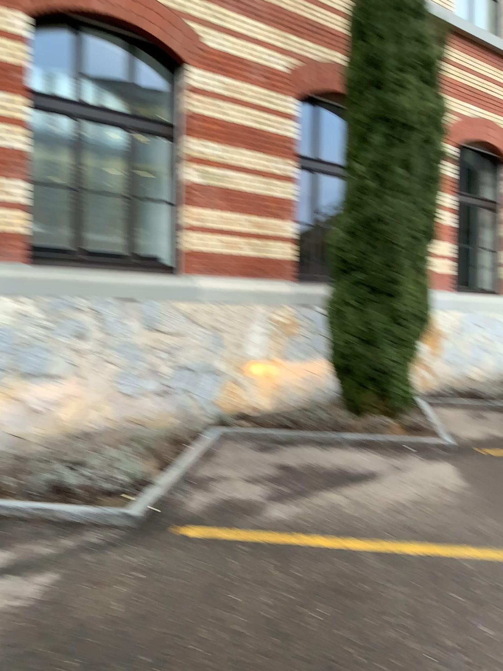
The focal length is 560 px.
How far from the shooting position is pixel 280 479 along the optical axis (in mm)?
4371

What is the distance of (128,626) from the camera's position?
2359 millimetres

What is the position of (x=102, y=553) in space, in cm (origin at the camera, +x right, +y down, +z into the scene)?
(-84, 128, 316)

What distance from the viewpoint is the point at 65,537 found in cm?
334

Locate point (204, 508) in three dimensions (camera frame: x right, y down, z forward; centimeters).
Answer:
(-31, 123, 378)

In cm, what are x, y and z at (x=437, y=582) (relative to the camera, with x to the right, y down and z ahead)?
(95, 129, 282)

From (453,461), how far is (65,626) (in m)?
3.53

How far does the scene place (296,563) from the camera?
3002 millimetres

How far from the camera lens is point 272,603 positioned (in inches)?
103

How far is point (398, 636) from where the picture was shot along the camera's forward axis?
7.59 feet

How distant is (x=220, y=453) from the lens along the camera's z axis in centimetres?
480

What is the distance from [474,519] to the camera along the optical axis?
3773 millimetres

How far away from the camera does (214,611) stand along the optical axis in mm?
2514

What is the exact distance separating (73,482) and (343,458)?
7.29 ft

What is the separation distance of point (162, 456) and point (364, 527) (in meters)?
1.81
